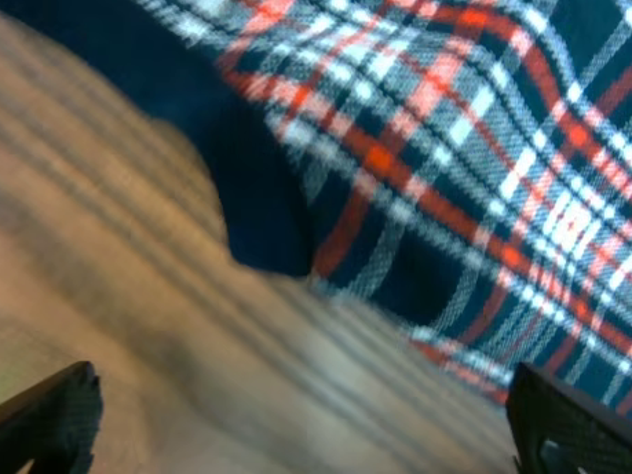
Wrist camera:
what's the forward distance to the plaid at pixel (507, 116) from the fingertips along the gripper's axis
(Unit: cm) The plaid at pixel (507, 116): 5.2cm.
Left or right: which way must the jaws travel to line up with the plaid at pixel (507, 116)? Right, as far as I can tell.
